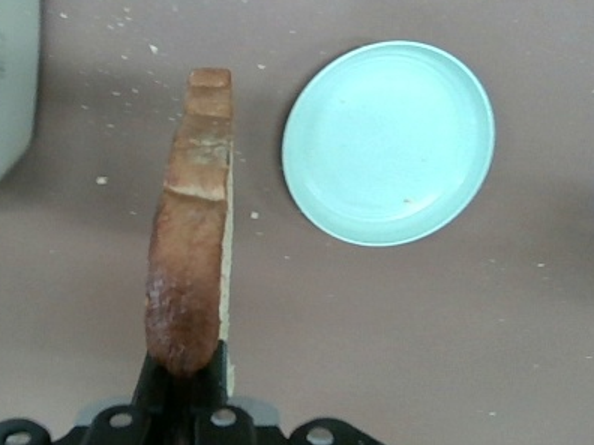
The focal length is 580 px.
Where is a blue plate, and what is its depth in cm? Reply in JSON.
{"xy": [389, 132], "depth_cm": 55.3}
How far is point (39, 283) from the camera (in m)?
0.581
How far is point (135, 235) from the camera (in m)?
0.572
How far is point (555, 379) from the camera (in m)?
0.660
